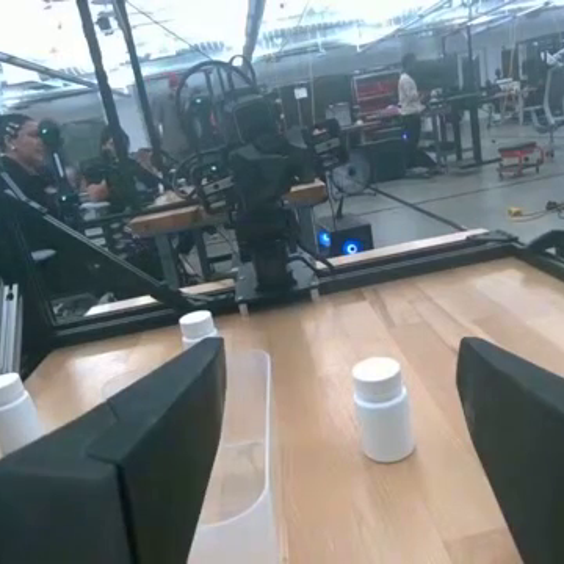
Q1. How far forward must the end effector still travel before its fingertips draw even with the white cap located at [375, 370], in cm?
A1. About 23.5 cm

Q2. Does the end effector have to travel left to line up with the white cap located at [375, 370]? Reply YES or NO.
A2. NO

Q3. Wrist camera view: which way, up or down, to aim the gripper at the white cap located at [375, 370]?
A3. Down

